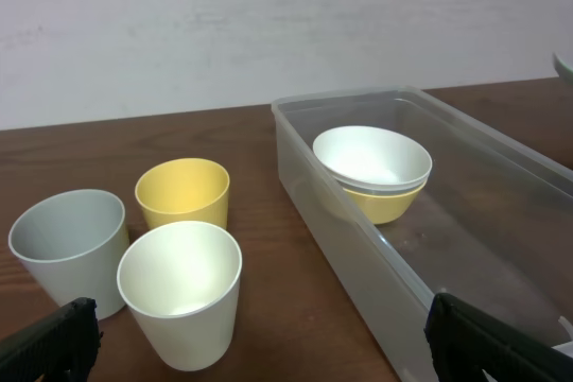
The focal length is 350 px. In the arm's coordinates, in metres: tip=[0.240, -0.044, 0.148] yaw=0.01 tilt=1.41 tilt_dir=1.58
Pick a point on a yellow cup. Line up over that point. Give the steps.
Yellow cup: pixel (184, 186)
Going straight down, the gripper lands: below the image
Gap right in the image ~ -0.064 m
Gap up in the image ~ 0.202 m
Image right, in the arm's axes = (cos(yaw), sin(yaw)) = (cos(0.01), sin(0.01)) = (1.000, 0.010)
Image up, in the arm's axes = (-sin(yaw), cos(yaw)) = (-0.010, 1.000)
Move = gap right * image right + gap up * image up = -0.064 * (1.000, 0.010) + 0.202 * (-0.010, 1.000) = (-0.066, 0.201) m
Goal = tip + move = (0.240, -0.044) + (-0.066, 0.201) = (0.174, 0.157) m
Distance to move = sqrt((-0.066)**2 + 0.201**2) = 0.212 m
Lined up before the move (within 0.02 m)? 0.212 >= 0.02, so no
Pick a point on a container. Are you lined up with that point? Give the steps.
Container: pixel (488, 242)
Going straight down, the gripper lands: below the image
Gap right in the image ~ 0.233 m
Gap up in the image ~ 0.190 m
Image right, in the arm's axes = (cos(yaw), sin(yaw)) = (cos(0.01), sin(0.01)) = (1.000, 0.010)
Image up, in the arm's axes = (-sin(yaw), cos(yaw)) = (-0.010, 1.000)
Move = gap right * image right + gap up * image up = 0.233 * (1.000, 0.010) + 0.190 * (-0.010, 1.000) = (0.231, 0.192) m
Goal = tip + move = (0.240, -0.044) + (0.231, 0.192) = (0.471, 0.148) m
Distance to move = sqrt(0.231**2 + 0.192**2) = 0.300 m
Lined up (within 0.02 m)? 0.300 >= 0.02, so no
